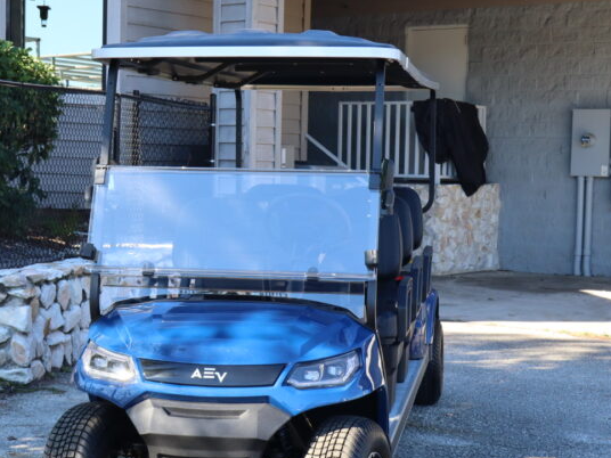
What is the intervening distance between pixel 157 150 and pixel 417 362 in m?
5.04

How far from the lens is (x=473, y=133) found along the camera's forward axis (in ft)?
43.7

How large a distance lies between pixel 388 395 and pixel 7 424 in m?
2.32

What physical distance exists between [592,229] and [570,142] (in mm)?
1064

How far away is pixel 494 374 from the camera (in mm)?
7557

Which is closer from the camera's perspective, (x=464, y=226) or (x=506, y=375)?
(x=506, y=375)

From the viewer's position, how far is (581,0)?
13143 millimetres

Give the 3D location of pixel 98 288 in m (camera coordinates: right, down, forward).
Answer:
(-0.83, 0.24, 4.39)

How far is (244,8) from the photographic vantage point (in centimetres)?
1086

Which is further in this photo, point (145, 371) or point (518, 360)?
point (518, 360)

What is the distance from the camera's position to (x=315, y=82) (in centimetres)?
608

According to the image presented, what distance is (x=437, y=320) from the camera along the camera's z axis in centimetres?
658

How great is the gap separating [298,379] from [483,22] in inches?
422

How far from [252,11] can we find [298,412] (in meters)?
7.52

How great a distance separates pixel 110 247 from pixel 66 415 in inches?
29.0

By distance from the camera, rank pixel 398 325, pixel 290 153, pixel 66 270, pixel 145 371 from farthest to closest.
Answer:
pixel 290 153 → pixel 66 270 → pixel 398 325 → pixel 145 371

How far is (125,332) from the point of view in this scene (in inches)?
159

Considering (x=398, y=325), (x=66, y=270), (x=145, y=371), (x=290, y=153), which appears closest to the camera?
(x=145, y=371)

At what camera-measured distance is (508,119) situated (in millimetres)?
13721

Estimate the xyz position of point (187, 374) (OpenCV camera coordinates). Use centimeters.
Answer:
(-41, 50, 380)

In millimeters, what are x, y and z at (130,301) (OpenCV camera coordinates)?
(-695, 288, 4378)

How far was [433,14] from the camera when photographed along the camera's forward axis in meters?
14.2

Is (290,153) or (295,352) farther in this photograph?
(290,153)
